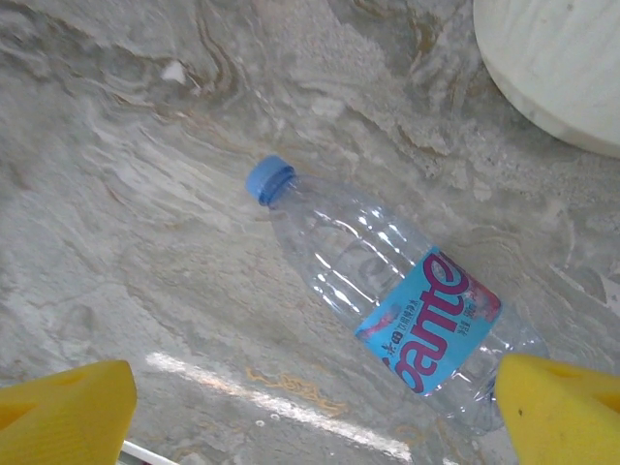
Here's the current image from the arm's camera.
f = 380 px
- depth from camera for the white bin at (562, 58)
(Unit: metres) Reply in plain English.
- The depth of the white bin at (562, 58) is 0.183 metres.
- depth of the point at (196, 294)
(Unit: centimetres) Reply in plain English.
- The point at (196, 294) lies at roughly 28.8 centimetres from the camera.
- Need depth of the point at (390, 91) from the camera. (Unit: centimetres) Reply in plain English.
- The depth of the point at (390, 91) is 27.2 centimetres.
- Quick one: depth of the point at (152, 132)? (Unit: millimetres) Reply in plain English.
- The camera is separated from the point at (152, 132) by 308 millimetres.
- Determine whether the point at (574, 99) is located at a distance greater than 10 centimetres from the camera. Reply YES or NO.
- YES
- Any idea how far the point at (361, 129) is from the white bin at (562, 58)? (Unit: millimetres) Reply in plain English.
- The real-world distance between the point at (361, 129) and the white bin at (562, 58) is approximately 126 millimetres.
